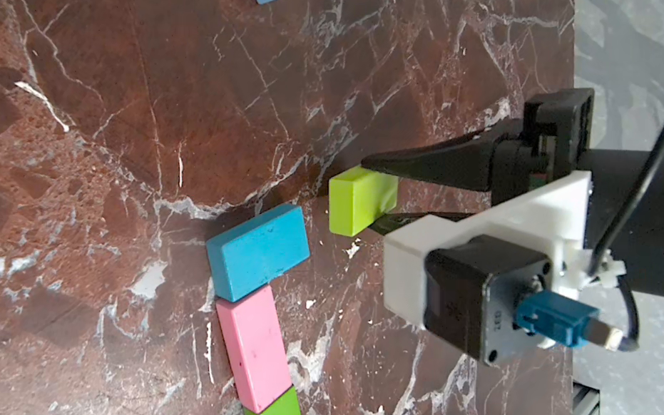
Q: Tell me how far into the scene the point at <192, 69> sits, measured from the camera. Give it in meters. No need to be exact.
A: Roughly 0.23m.
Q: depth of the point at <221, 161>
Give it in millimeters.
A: Roughly 247mm.
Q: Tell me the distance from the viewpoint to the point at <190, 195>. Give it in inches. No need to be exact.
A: Roughly 9in.
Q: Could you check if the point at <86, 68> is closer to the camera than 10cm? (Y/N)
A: N.
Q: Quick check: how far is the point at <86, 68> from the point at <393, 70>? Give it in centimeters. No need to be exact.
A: Roughly 23cm.
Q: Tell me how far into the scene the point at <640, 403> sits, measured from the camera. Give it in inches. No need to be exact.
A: Roughly 30in.
